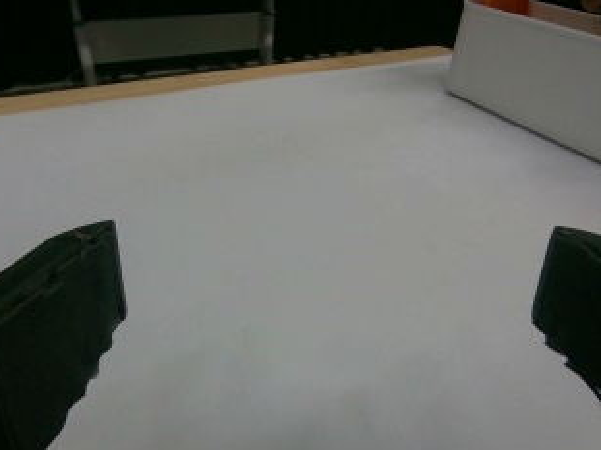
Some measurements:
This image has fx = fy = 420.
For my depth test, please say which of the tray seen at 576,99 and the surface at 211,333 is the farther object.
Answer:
The tray seen at 576,99.
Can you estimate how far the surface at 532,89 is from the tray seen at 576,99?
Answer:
4.1 cm.
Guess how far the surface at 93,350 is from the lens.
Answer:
7.6 cm.
